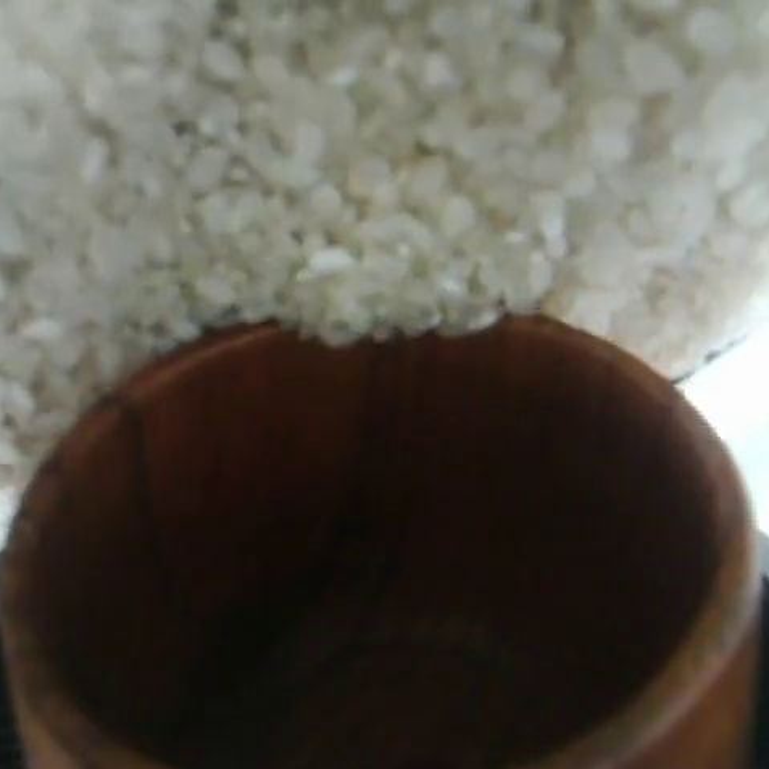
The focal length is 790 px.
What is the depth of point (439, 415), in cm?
10.2
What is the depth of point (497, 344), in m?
0.10
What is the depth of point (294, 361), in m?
0.10
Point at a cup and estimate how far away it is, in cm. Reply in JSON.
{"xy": [386, 550], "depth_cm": 11.1}
